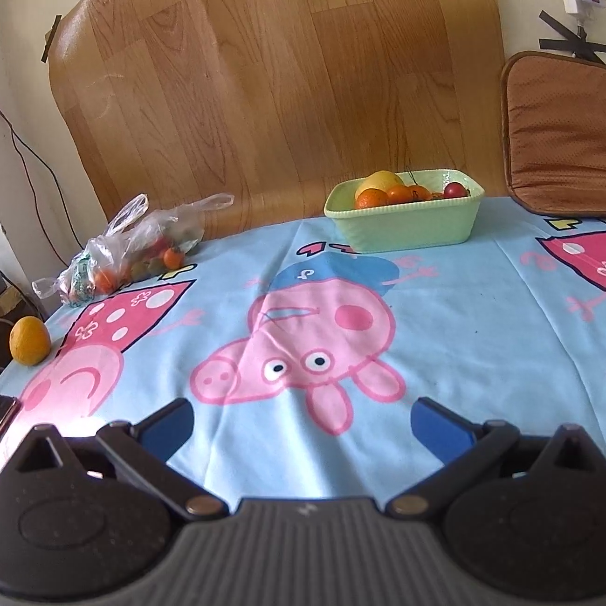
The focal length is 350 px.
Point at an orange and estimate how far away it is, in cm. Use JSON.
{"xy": [369, 198], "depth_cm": 34.7}
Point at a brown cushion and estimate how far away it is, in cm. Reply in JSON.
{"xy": [581, 171], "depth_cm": 39.8}
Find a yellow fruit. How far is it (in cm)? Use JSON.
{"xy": [30, 344], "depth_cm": 34.1}
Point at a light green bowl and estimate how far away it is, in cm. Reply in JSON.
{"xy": [437, 222], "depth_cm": 32.0}
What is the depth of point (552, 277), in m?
0.251
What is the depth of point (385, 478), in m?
0.163
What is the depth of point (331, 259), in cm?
36.2
